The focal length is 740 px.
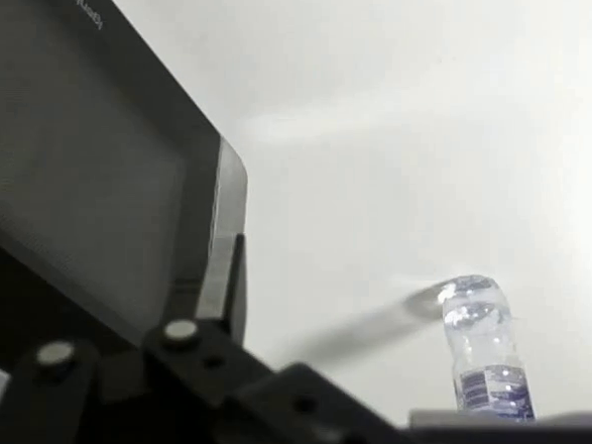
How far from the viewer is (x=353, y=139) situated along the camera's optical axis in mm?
541

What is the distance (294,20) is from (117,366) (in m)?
0.370

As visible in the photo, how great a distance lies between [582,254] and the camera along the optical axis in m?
0.659

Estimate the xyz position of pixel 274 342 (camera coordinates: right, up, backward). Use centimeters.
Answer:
(-2.3, -13.0, -81.0)

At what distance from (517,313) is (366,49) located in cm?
38.3

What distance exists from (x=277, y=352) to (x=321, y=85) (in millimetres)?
412

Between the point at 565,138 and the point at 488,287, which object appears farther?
the point at 488,287

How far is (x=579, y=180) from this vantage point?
576 millimetres

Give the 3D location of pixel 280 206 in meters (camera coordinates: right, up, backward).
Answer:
(-0.012, 0.013, -0.609)

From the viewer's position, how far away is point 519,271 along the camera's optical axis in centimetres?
68.5

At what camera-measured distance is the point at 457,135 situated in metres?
0.537

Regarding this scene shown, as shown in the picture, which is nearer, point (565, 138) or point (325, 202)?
point (565, 138)

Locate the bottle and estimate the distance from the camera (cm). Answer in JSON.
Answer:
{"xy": [478, 336], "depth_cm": 72.5}

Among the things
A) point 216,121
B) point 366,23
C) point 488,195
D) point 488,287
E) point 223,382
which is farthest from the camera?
point 488,287

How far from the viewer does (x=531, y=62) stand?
48.0 cm

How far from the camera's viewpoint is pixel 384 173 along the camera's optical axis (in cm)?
57.2

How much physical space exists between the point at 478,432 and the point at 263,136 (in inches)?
17.81

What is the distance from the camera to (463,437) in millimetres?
99
